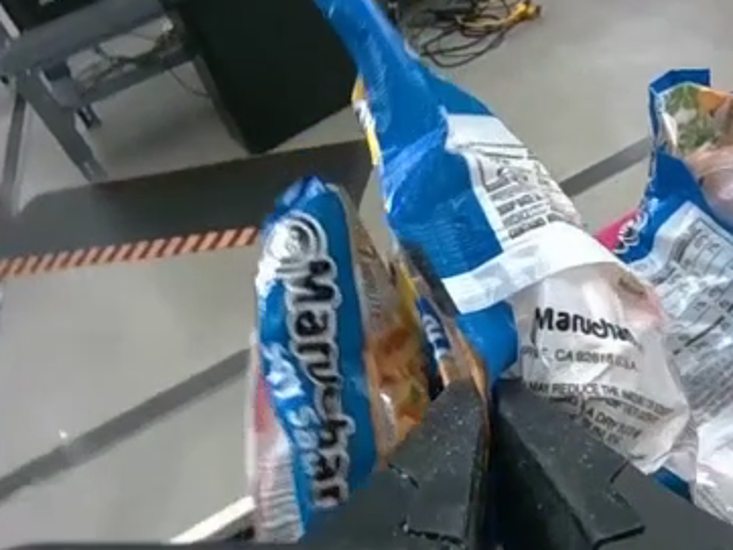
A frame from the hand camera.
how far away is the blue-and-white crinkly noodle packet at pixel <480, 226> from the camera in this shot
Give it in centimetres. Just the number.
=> 10.7
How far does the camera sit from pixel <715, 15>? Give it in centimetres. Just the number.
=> 203.8
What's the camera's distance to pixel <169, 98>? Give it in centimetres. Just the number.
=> 307.0
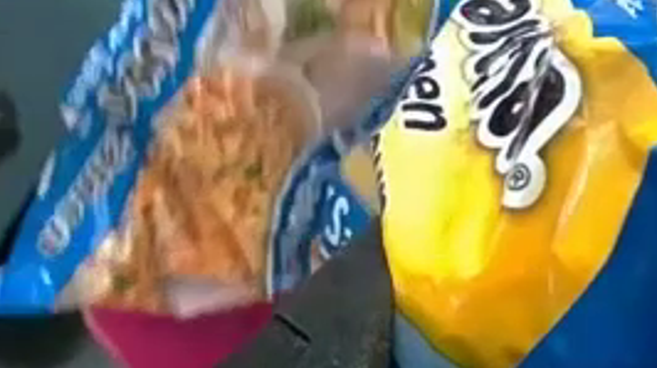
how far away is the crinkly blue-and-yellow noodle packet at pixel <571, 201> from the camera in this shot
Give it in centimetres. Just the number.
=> 6.8
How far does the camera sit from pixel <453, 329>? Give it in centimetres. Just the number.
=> 7.6
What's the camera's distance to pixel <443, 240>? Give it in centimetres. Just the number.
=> 8.1
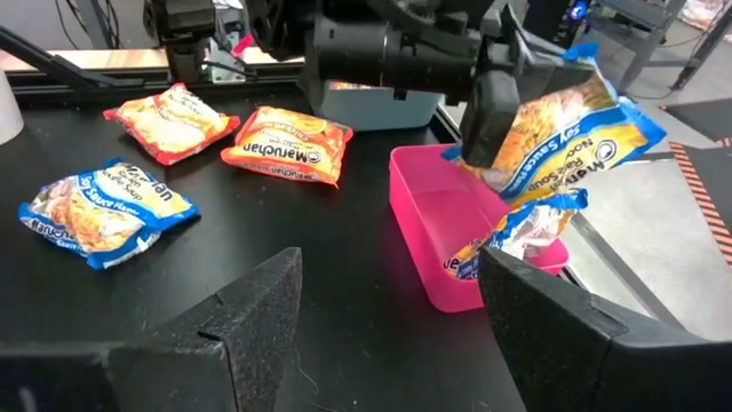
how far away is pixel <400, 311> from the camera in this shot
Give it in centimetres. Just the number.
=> 35.1
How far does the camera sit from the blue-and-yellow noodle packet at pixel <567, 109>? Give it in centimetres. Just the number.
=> 27.1
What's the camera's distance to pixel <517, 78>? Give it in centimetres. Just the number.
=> 26.1
